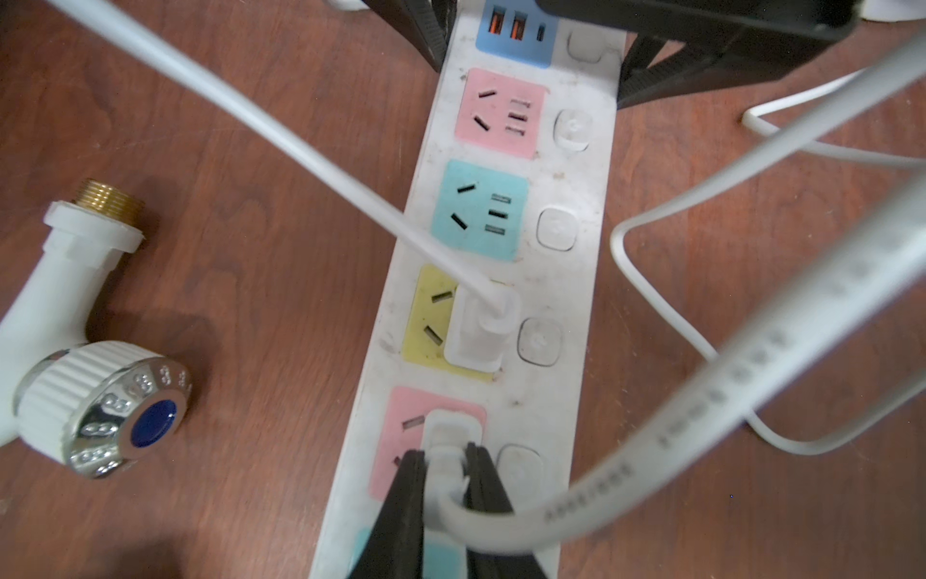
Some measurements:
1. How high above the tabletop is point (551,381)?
4.1 cm.
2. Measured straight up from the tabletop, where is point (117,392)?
3.2 cm.
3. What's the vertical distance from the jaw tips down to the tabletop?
4.3 cm.
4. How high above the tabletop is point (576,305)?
4.0 cm.
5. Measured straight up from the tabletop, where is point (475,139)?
3.9 cm.
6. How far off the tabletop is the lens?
14.6 cm.
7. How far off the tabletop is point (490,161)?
3.8 cm.
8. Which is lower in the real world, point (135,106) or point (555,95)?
Point (135,106).
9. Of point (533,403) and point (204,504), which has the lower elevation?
Point (204,504).
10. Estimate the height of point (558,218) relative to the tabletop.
3.8 cm.
